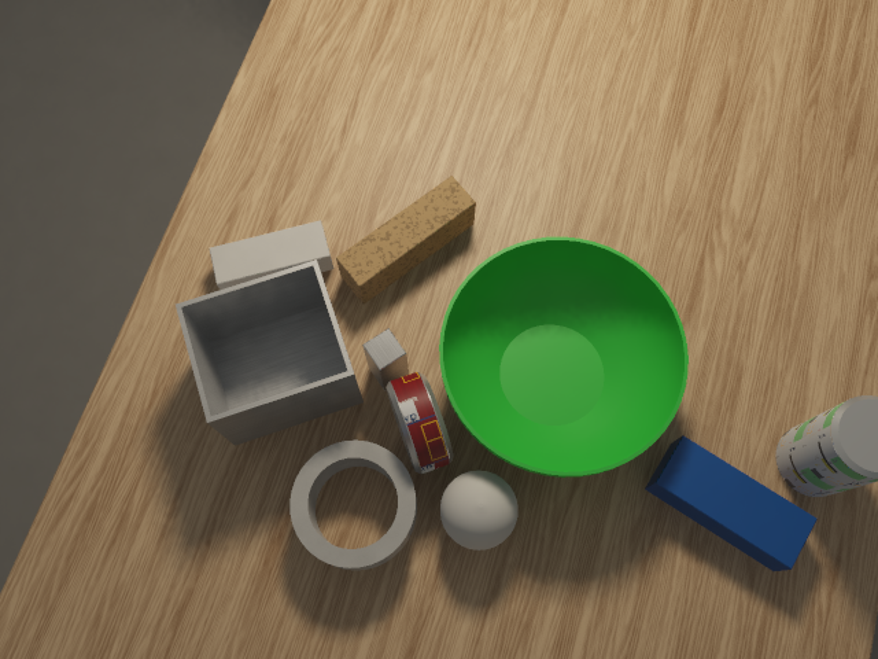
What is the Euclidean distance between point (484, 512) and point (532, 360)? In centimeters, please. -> 16.5cm
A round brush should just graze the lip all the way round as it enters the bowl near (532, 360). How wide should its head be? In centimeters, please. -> 20.5cm
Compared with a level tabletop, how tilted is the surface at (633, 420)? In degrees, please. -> 47°
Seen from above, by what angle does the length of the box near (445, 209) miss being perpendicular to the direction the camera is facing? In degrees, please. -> 38°
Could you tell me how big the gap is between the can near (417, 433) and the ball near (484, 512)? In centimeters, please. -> 1.3cm
